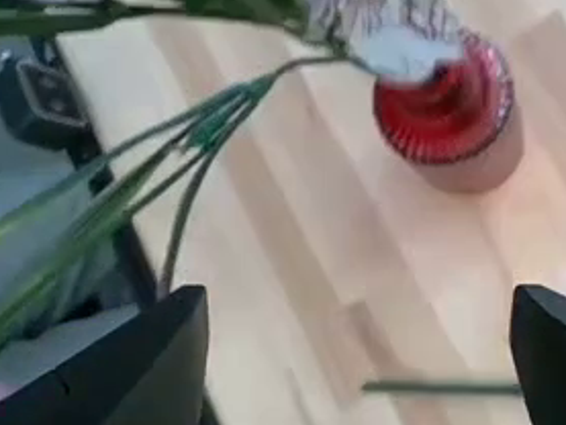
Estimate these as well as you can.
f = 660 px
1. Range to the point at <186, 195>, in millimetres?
405 mm
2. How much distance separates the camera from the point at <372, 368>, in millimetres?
355 mm
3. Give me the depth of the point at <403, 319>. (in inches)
13.8 in
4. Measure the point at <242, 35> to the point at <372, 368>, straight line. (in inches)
8.4 in
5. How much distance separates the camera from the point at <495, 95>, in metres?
0.257 m
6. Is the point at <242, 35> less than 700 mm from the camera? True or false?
True
